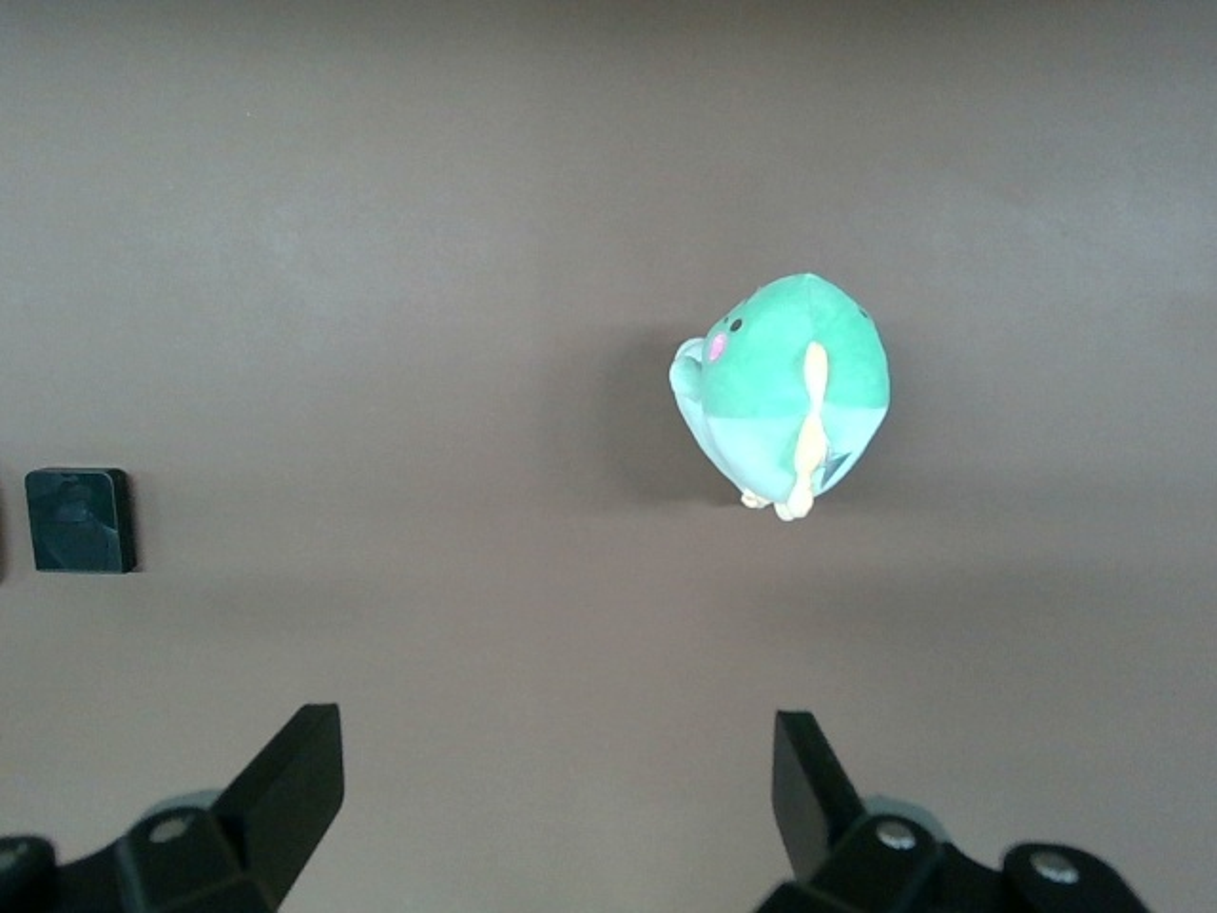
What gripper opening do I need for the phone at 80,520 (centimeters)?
7.7 cm
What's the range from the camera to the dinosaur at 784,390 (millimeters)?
377 mm
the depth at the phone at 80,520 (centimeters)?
57.7 cm
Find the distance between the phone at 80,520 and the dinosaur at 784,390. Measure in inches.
21.8 in
